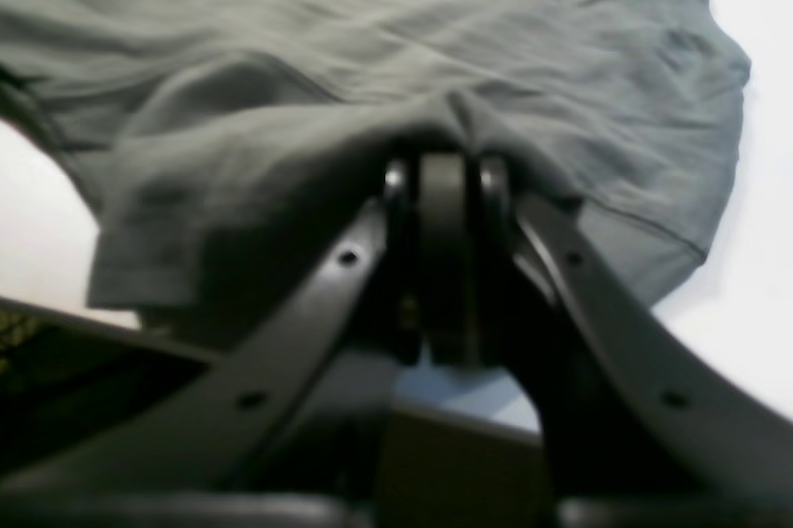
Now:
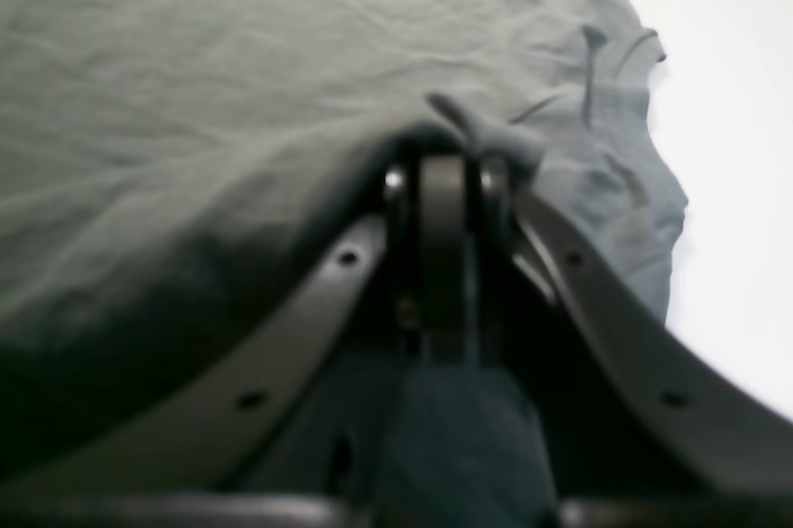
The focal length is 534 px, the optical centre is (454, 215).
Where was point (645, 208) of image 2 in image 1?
[717, 58]
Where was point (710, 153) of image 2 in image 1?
[753, 29]
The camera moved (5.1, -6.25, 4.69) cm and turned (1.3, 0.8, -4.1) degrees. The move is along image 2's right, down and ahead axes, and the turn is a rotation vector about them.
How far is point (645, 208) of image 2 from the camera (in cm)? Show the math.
Same point in image 1: (717, 58)
Lens distortion: small
Without the rotation = (717, 58) rotated by (-1.3, -0.8, 4.1) degrees = (716, 91)
Shift in y = 91 - 208 = -117 px
Pixels from centre = 91 - 215 = -124 px
Depth = (focal length * move down - pixels from centre * move ahead) / shift = (534 * (-6.25) - (-124) * 4.69) / (-117) = (-3337.5 - (-581.56)) / (-117) = -2755.94 / (-117) = 23.6 cm
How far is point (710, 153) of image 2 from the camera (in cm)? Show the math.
Same point in image 1: (753, 29)
Lens distortion: small
Without the rotation = (753, 29) rotated by (-1.3, -0.8, 4.1) degrees = (753, 65)
Shift in y = 65 - 153 = -88 px
Pixels from centre = 65 - 215 = -150 px
Depth = (focal length * move down - pixels from centre * move ahead) / shift = (534 * (-6.25) - (-150) * 4.69) / (-88) = (-3337.5 - (-703.5)) / (-88) = -2634 / (-88) = 29.9 cm
